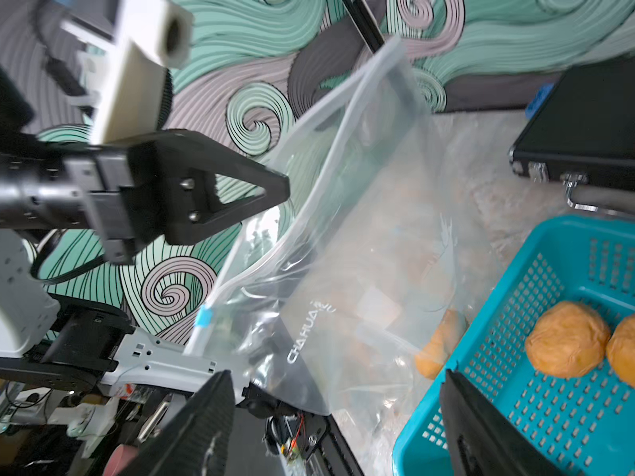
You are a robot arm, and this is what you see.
Say whether the basket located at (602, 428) is less than 17 cm from the pincer tips.
no
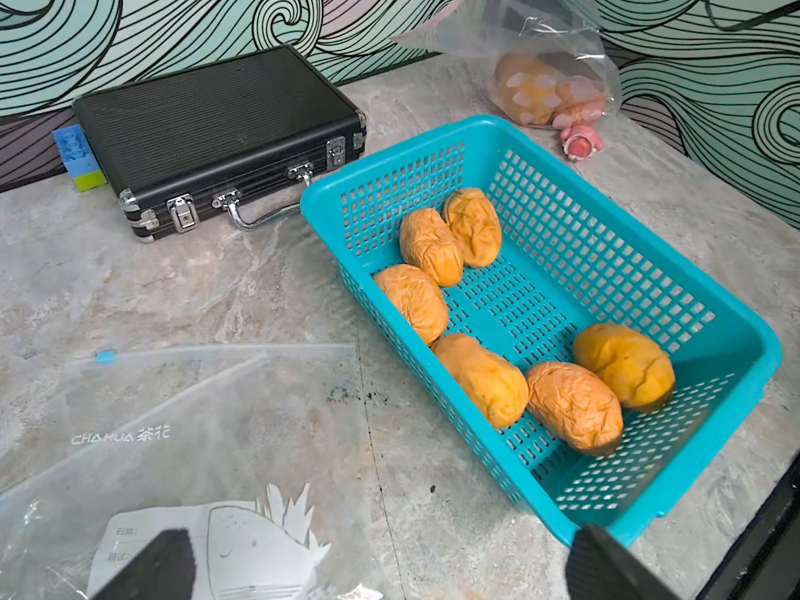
Say whether the teal basket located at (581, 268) is less than 20 cm from the pincer tips.
no
